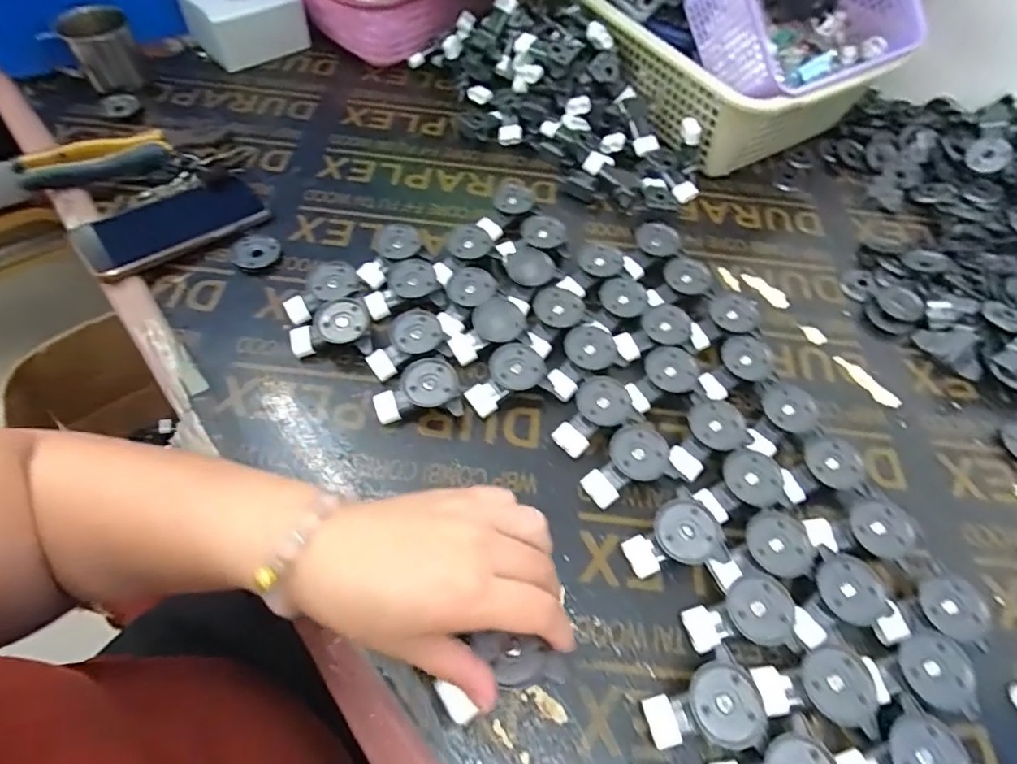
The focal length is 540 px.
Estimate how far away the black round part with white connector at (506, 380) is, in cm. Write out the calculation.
Edge pixels: (466, 399), (538, 353)
Physical size ≈ 7.1 cm
Size in the image = √((538 − 466)² + (399 − 353)²) = 85 px
Depth = focal length × physical size ÷ size in the image = 540 × 7.1 ÷ 85 = 45.1 cm
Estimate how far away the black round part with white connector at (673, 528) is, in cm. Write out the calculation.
Edge pixels: (632, 570), (722, 507)
Physical size ≈ 7.8 cm
Size in the image = √((722 − 632)² + (570 − 507)²) = 110 px
Depth = focal length × physical size ÷ size in the image = 540 × 7.8 ÷ 110 = 38.3 cm
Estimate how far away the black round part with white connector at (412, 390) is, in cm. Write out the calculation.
Edge pixels: (372, 398), (461, 386)
Physical size ≈ 7.1 cm
Size in the image = √((461 − 372)² + (398 − 386)²) = 90 px
Depth = focal length × physical size ÷ size in the image = 540 × 7.1 ÷ 90 = 42.6 cm
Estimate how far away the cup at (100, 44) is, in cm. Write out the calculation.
Edge pixels: (77, 6), (134, 92)
Physical size ≈ 11.7 cm
Size in the image = √((134 − 77)² + (92 − 6)²) = 103 px
Depth = focal length × physical size ÷ size in the image = 540 × 11.7 ÷ 103 = 61.3 cm
